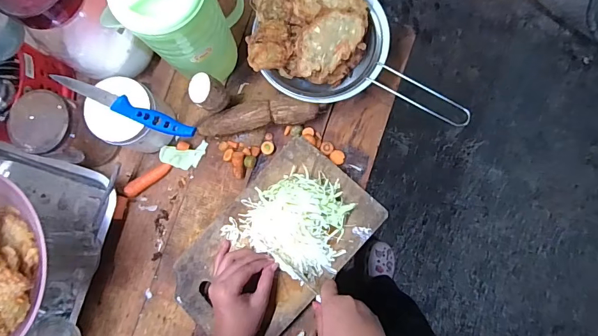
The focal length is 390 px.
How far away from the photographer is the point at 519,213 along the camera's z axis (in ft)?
4.21

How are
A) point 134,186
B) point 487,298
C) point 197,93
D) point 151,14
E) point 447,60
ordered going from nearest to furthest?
point 151,14 < point 197,93 < point 134,186 < point 487,298 < point 447,60

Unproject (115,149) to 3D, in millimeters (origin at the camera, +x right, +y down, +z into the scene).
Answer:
(-286, -29, 602)

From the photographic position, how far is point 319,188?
53.8 cm

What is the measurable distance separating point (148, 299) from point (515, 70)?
1.35 metres

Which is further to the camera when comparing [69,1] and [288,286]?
[288,286]

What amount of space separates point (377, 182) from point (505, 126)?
0.47 meters

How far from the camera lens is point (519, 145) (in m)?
1.30

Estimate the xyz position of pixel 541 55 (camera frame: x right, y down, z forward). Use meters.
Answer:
(0.842, -0.392, 1.341)

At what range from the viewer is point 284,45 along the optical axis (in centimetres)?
54.7

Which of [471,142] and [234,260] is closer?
[234,260]

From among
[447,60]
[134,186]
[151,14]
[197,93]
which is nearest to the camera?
[151,14]

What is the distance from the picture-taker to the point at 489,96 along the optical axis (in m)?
1.33

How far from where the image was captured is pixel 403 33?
0.60 m

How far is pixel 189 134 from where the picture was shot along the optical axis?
488mm

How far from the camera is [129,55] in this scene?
0.55 metres

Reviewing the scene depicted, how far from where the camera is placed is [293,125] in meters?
0.57

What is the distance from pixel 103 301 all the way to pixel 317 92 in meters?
0.45

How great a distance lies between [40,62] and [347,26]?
44.6cm

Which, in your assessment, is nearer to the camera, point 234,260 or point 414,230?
point 234,260

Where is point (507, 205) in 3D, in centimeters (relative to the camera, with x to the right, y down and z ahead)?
(69.2, 12.4, 128.1)

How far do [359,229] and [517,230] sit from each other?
97.6cm
